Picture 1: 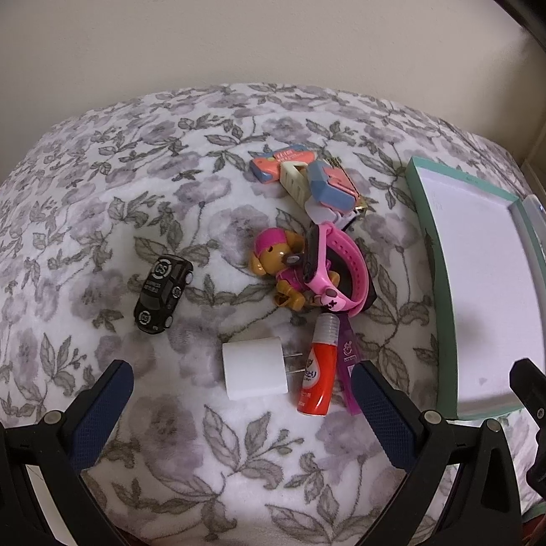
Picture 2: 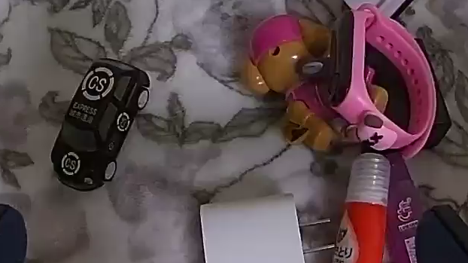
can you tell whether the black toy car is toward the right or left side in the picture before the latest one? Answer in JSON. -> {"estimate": "left"}
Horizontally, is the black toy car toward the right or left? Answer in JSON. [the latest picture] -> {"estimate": "left"}
